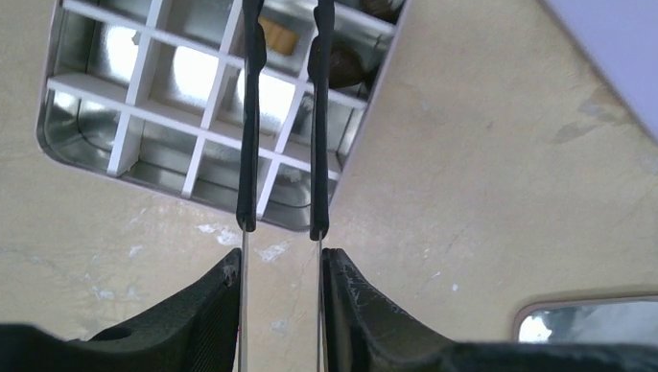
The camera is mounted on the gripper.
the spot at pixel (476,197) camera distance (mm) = 329
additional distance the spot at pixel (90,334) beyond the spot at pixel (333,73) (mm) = 64
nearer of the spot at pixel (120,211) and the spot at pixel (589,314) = spot at pixel (120,211)
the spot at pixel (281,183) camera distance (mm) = 303
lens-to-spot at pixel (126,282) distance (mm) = 323
